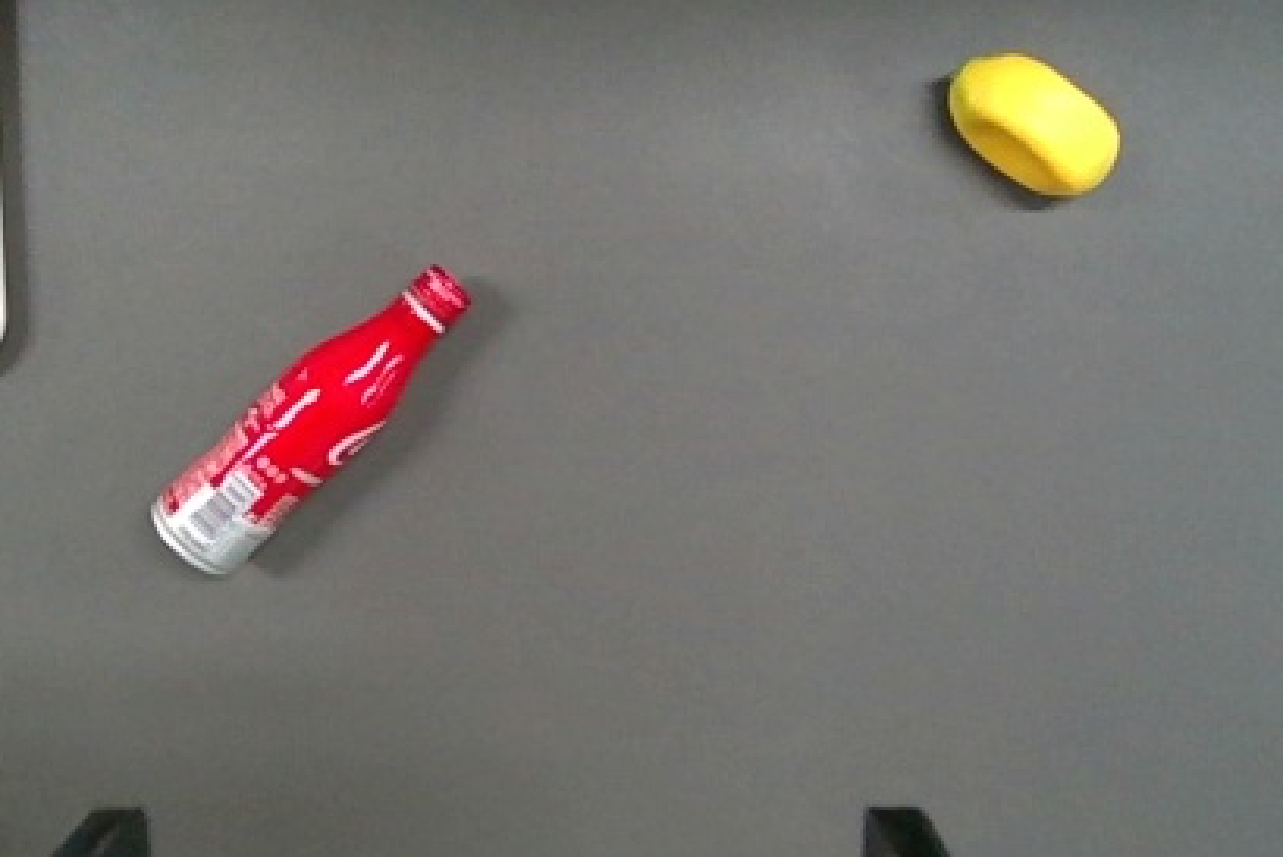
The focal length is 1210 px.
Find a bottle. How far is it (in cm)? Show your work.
Location: (321, 412)
Opposite edges: (176, 553), (457, 280)
Apparent size = √((457 − 176)² + (553 − 280)²) = 392 px
True size ≈ 18.6 cm
Distance from the camera = focal length × true size ÷ apparent size = 1210 × 18.6 ÷ 392 = 57.4 cm
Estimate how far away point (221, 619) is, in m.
0.631
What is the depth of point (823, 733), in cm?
62.6
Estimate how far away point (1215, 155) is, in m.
0.605
